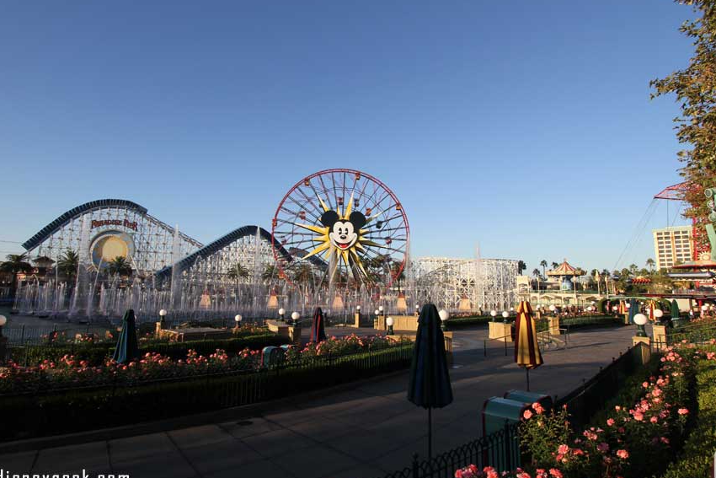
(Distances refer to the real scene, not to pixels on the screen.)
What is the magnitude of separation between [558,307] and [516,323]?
49794mm

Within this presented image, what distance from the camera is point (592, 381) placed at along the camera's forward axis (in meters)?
8.31

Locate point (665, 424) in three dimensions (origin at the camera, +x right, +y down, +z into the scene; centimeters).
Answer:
(431, 259, 575)

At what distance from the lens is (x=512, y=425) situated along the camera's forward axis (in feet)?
19.0

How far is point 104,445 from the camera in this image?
25.1ft

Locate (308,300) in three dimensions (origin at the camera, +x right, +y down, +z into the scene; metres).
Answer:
(-5.66, 7.02, 47.23)

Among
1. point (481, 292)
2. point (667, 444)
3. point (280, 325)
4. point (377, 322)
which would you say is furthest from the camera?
point (481, 292)

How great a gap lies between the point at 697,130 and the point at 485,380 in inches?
487

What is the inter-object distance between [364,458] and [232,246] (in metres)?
64.2

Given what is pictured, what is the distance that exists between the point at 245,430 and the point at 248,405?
47.4 inches

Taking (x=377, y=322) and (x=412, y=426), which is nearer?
(x=412, y=426)

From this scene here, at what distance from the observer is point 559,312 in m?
45.6

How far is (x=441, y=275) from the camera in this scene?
197ft

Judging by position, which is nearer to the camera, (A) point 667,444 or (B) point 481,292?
(A) point 667,444

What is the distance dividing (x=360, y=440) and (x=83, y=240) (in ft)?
218

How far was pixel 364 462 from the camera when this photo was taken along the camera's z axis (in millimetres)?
6946

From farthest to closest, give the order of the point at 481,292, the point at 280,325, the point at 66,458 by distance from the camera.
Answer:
the point at 481,292
the point at 280,325
the point at 66,458

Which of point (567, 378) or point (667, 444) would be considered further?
point (567, 378)

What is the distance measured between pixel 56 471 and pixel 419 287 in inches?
1960

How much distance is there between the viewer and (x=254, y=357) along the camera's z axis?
37.4ft

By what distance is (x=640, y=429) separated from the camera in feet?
18.4

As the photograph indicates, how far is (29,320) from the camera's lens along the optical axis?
41546 mm

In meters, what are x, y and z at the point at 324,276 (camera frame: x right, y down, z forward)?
(-4.33, 4.77, 53.30)
